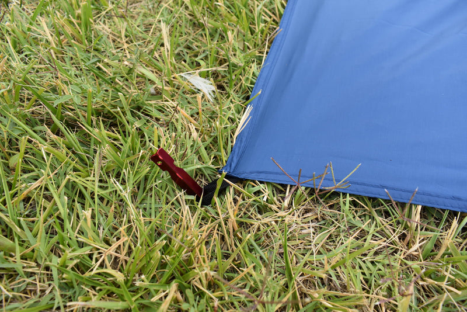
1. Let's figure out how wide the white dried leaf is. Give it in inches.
0.7 in
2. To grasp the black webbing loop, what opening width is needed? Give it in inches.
0.7 in
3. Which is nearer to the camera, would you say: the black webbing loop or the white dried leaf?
The black webbing loop
